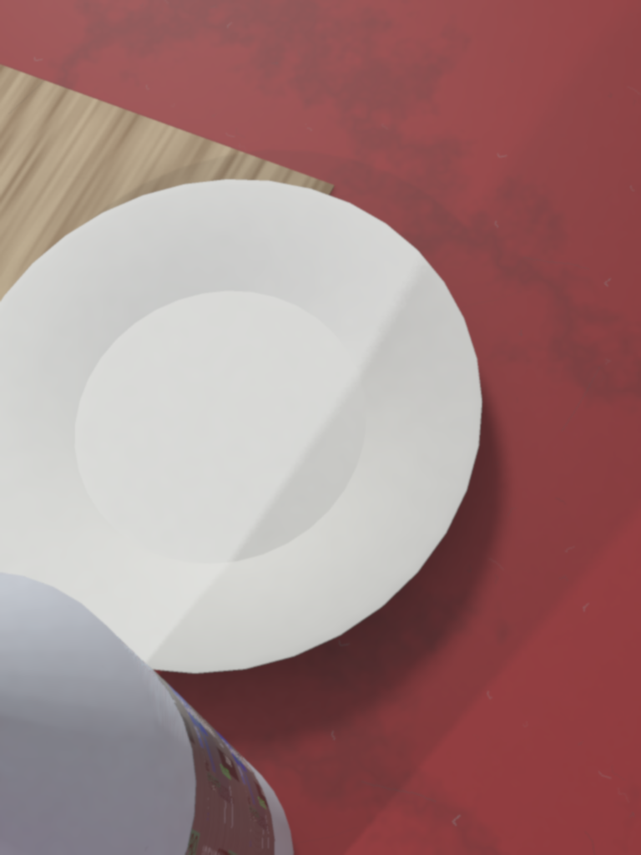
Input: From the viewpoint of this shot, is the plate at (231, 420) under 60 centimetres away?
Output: Yep.
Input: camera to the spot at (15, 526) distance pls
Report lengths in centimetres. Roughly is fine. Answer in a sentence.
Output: Seen from the camera, the spot at (15, 526) lies at a depth of 45 centimetres.
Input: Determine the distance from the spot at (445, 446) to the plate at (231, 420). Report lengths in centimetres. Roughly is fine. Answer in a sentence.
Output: The distance of the spot at (445, 446) from the plate at (231, 420) is about 8 centimetres.
